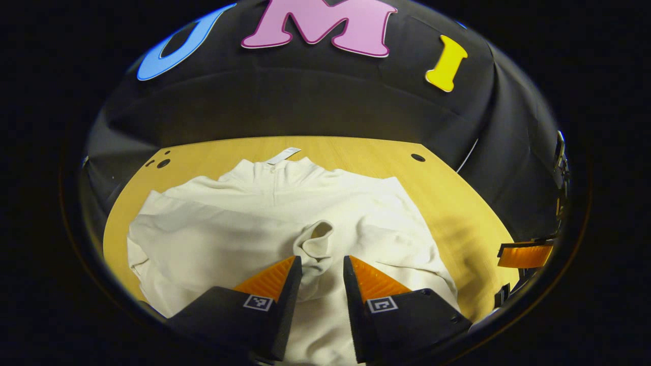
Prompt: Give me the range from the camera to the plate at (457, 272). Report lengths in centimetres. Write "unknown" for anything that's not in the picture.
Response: unknown

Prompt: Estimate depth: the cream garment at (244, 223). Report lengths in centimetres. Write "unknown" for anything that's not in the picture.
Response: 20.6

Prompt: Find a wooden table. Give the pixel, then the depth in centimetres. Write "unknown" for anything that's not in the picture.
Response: (457, 204), 29.7 cm

